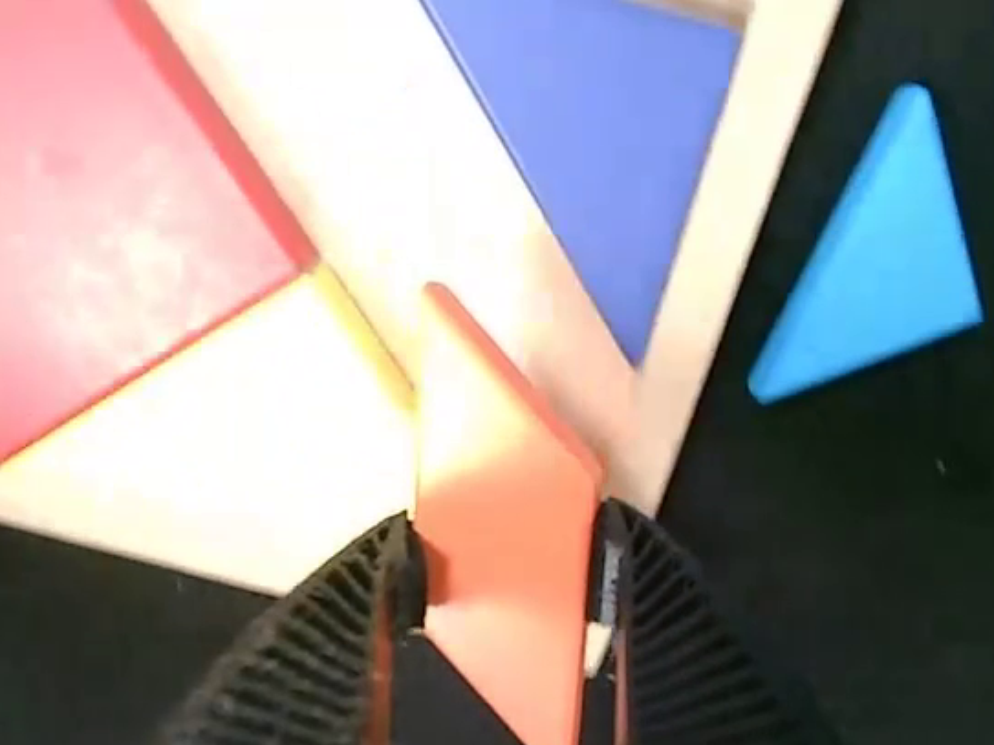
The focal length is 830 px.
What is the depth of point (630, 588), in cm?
10.8
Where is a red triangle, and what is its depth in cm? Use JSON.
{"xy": [116, 220], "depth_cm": 12.9}
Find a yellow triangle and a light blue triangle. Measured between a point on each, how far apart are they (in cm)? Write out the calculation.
Yellow triangle: pixel (207, 460), depth ≈ 14.6 cm
Light blue triangle: pixel (874, 248), depth ≈ 11.8 cm
Offset in the image plane ≈ 11.0 cm
Depth offset = 14.6 - 11.8 = 2.8 cm
Total distance = √(offset in the image plane² + depth offset²) = √(11.0² + 2.8²) = 11.4 cm
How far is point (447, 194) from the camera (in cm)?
12.7
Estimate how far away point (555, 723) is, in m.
0.128
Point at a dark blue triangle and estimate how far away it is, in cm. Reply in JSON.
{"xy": [599, 129], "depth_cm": 11.8}
